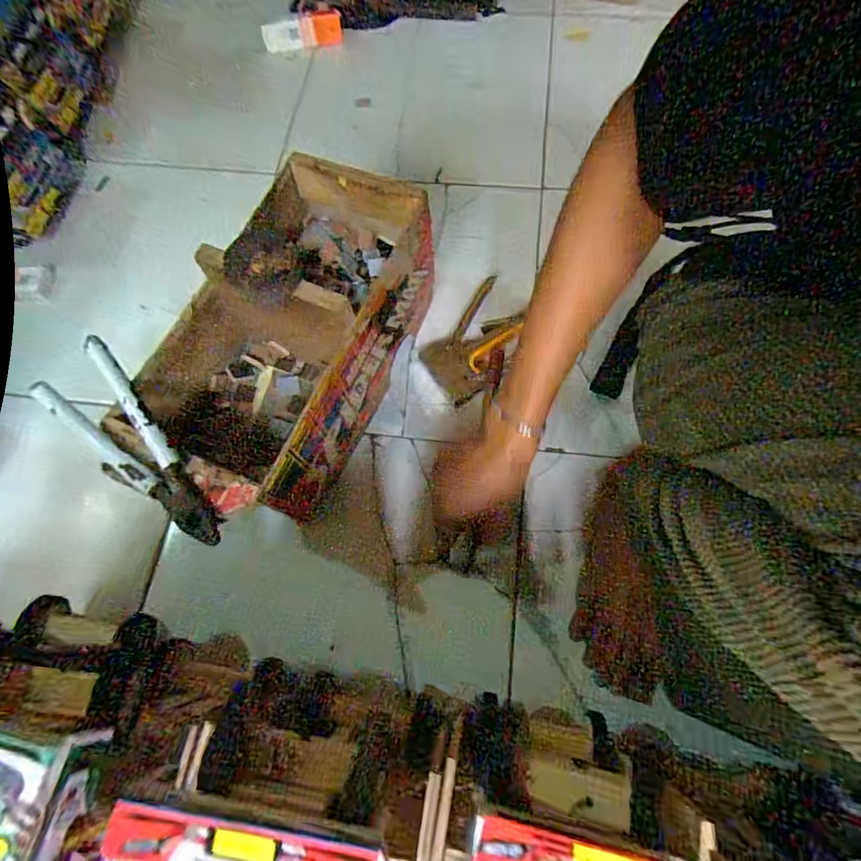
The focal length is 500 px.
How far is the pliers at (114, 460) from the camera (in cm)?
41.3
